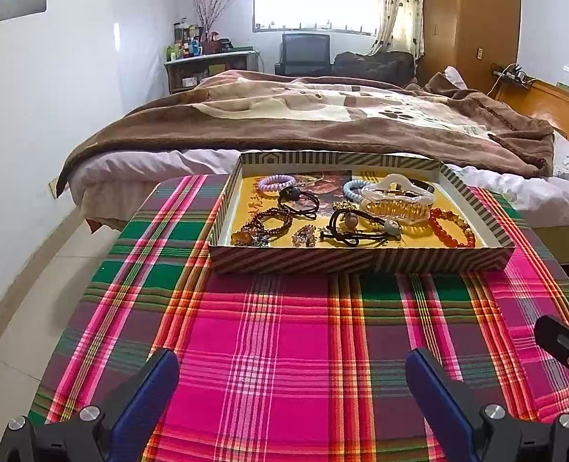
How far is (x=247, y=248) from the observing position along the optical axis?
0.835ft

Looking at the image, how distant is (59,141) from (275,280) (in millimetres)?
1518

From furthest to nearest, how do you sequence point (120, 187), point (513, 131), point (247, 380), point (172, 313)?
point (513, 131)
point (120, 187)
point (172, 313)
point (247, 380)

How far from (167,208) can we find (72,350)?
0.760 ft

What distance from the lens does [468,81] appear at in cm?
162.4

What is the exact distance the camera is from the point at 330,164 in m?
0.450

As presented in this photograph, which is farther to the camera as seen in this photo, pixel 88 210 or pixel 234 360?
pixel 88 210

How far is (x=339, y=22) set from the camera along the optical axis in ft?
7.354

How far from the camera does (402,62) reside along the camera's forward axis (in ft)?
6.843

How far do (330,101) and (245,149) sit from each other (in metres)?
0.609

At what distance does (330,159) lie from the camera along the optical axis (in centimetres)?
44.4

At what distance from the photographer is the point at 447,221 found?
1.137 feet

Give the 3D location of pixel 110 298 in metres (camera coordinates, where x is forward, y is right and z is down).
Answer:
(0.251, -0.173, 0.062)

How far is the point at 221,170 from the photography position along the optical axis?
63.4 centimetres

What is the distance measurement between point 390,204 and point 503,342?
0.645 feet

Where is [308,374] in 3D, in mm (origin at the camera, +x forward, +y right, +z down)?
(192, 17, 102)

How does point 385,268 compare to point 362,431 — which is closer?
point 362,431

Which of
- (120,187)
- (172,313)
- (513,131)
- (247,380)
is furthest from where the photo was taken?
(513,131)

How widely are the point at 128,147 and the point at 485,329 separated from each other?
774mm

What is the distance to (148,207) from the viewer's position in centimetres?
38.9

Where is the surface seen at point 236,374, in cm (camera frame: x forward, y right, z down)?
(19.2, -3.5, 10.2)

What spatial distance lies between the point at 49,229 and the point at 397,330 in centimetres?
153.7

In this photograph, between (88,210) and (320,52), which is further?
(320,52)
